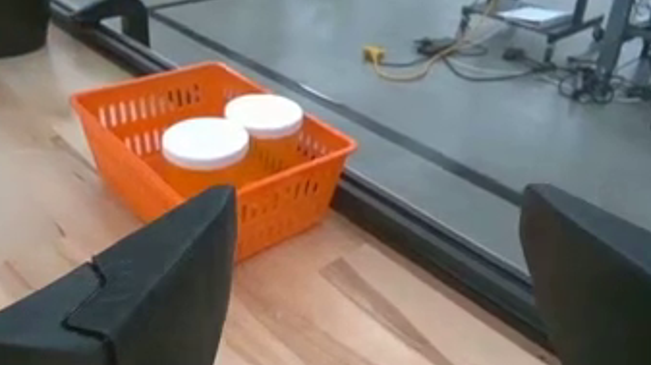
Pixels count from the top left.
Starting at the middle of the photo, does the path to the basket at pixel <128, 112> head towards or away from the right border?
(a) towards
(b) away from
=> b
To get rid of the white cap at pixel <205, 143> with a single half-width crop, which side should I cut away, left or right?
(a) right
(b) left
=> b
